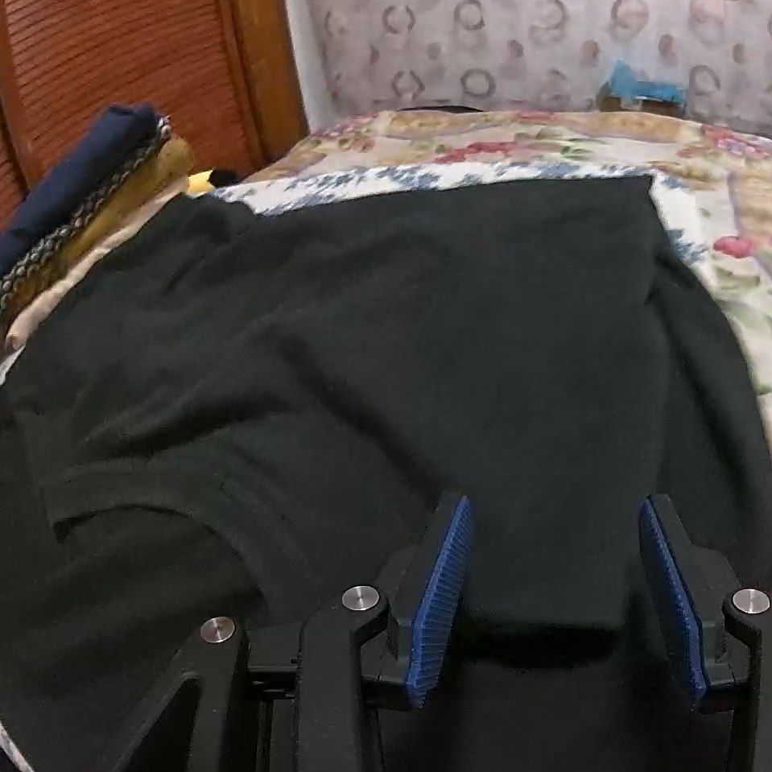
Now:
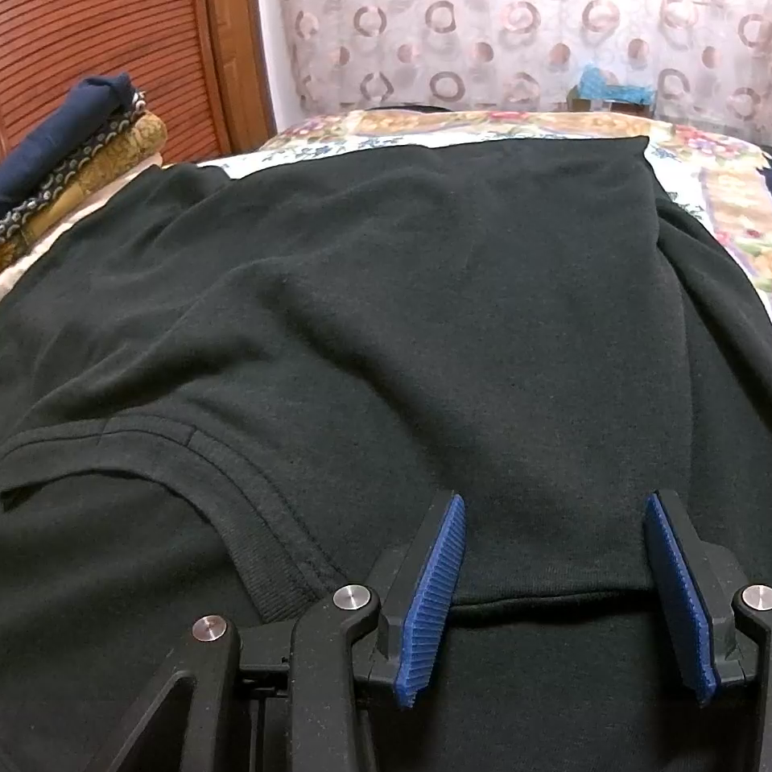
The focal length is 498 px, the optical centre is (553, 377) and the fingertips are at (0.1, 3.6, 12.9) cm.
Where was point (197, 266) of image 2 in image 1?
[225, 311]
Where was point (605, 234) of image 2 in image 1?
[602, 282]
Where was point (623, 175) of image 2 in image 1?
[623, 220]
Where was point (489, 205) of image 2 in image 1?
[494, 254]
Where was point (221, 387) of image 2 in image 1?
[251, 435]
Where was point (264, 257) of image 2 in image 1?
[286, 307]
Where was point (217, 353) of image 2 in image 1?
[246, 403]
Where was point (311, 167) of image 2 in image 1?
[328, 213]
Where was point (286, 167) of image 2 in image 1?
[305, 213]
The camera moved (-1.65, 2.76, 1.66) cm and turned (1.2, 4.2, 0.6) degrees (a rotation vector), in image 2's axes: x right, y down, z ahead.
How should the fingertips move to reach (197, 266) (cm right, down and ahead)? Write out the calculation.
Match in image 1: (225, 311)
Lens distortion: too large to triangulate
Estimated depth ~ 19.2 cm
Right of the camera ~ -17.3 cm
Down from the camera ~ -5.4 cm
From the fingertips = (right, down, depth) - fingertips = (-17.3, -5.4, 19.2) - (0.1, 3.6, 12.9) = (-17.4, -9.0, 6.3) cm
Between the fingers? no
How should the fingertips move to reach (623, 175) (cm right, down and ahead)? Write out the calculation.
Match in image 1: (623, 220)
Lens distortion: too large to triangulate
Estimated depth ~ 23.9 cm
Right of the camera ~ 3.6 cm
Down from the camera ~ -10.4 cm
From the fingertips = (right, down, depth) - fingertips = (3.6, -10.4, 23.9) - (0.1, 3.6, 12.9) = (3.5, -14.0, 11.0) cm
Between the fingers? no
